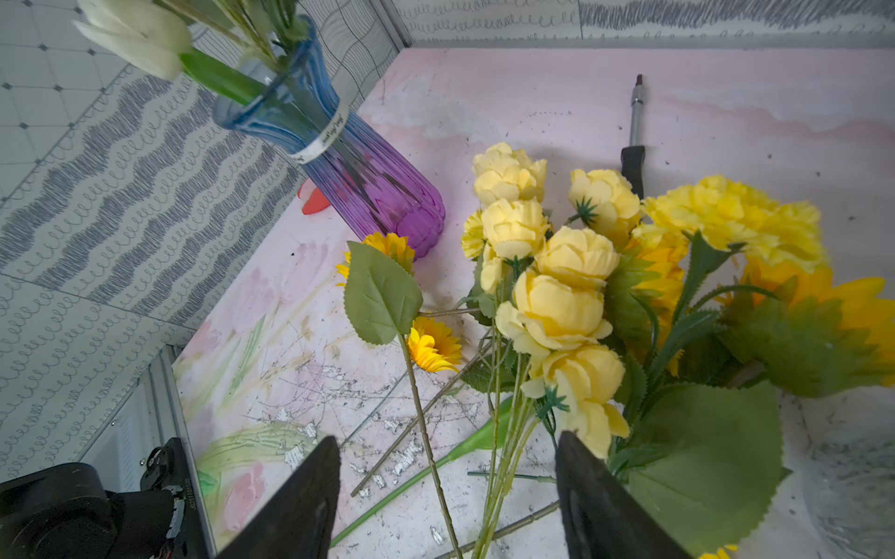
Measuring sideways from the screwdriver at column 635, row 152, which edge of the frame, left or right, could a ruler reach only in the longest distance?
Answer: Left
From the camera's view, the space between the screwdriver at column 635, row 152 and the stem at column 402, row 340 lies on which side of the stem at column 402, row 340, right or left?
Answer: Right
